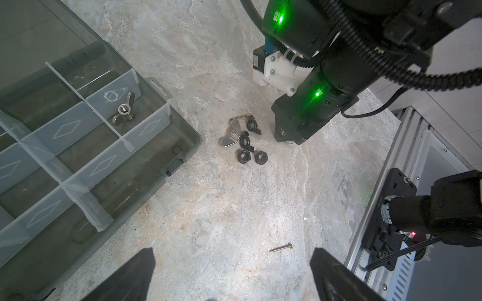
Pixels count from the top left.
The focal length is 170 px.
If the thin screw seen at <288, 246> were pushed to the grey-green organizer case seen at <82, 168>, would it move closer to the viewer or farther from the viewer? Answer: closer
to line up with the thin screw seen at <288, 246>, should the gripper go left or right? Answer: right
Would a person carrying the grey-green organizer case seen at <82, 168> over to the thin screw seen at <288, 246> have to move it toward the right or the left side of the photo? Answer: right
